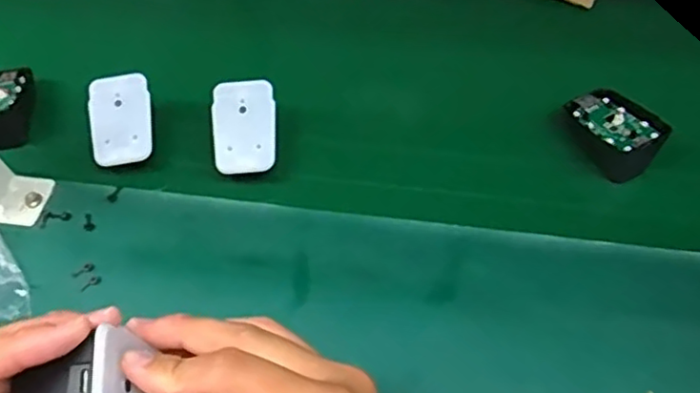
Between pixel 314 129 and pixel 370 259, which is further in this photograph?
pixel 314 129

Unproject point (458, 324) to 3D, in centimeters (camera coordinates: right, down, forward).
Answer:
(6.6, 7.9, 38.5)

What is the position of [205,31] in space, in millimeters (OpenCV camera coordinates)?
(-127, -145, 552)

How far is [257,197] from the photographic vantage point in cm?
45.0

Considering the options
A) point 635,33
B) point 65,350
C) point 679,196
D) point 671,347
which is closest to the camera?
point 65,350

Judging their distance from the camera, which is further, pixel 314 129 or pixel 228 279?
pixel 314 129

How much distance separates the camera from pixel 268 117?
45.3cm

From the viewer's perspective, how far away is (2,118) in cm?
48.0

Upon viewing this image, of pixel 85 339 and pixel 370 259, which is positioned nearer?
pixel 85 339

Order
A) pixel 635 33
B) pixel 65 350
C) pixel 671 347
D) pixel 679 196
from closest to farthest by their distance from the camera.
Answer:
pixel 65 350 < pixel 671 347 < pixel 679 196 < pixel 635 33

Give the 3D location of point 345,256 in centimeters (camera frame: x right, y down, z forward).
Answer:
(-0.3, 4.0, 41.9)

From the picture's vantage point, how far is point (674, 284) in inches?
15.33

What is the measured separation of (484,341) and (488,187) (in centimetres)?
12.7

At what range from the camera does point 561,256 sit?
404 millimetres

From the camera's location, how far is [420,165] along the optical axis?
47.4 cm

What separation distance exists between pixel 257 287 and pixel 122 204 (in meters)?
0.125

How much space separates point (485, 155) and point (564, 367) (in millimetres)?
168

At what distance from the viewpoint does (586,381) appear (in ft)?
1.203

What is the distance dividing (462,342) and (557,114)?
0.658 ft

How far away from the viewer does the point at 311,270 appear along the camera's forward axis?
41.4cm

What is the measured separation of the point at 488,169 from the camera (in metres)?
0.468

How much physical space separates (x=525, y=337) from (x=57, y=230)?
0.325 meters

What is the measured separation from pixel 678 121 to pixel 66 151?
470 mm
